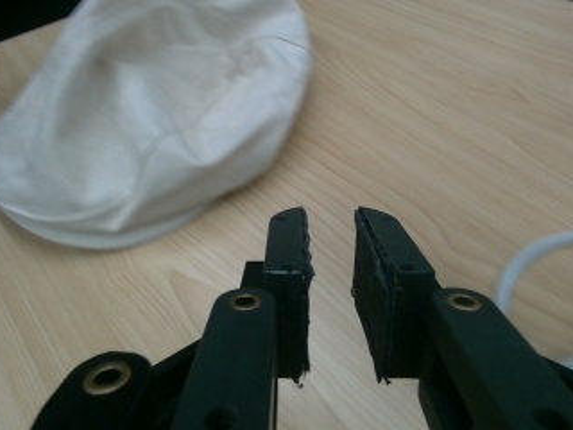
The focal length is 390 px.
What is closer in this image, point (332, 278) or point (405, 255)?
point (405, 255)

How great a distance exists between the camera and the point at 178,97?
26.9cm

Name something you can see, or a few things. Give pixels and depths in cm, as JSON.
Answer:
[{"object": "cap", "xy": [151, 108], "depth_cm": 24.0}]

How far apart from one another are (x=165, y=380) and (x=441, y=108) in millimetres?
291

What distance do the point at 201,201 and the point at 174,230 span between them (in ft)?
0.08

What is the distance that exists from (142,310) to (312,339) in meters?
0.09

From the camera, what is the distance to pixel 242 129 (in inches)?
9.39

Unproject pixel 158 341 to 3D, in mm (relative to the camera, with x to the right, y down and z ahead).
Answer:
(-63, 63, 194)

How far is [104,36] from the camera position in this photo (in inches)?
9.52

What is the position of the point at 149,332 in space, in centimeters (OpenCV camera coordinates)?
(-6.9, 5.9, 19.7)

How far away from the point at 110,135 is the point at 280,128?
10.2 centimetres

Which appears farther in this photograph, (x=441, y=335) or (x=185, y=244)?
(x=185, y=244)

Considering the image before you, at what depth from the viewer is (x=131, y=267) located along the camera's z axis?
22.2 cm

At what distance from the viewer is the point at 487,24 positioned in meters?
0.37

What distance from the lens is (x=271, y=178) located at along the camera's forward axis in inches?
10.20

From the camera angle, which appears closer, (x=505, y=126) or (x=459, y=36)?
(x=505, y=126)

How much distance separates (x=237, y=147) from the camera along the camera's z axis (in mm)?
232

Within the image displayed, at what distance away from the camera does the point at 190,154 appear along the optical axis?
0.22m
